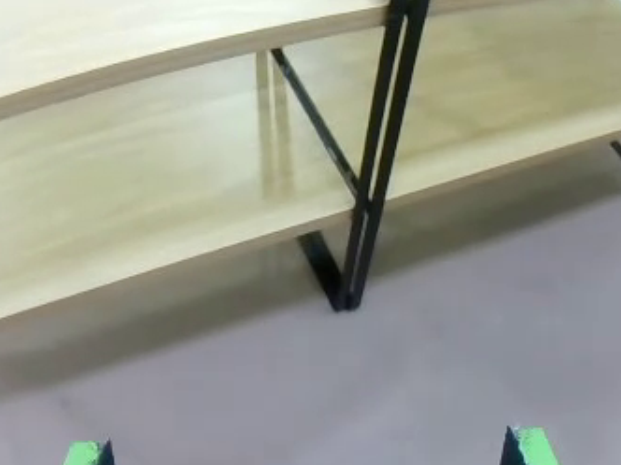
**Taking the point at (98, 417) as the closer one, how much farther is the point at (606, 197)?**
roughly 0.17 m

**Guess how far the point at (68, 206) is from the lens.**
roughly 0.48 m

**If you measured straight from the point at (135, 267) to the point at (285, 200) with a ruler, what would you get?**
roughly 0.12 m

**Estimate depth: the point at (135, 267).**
roughly 0.45 m

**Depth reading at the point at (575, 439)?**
roughly 0.56 m

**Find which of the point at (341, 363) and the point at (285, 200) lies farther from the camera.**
the point at (341, 363)

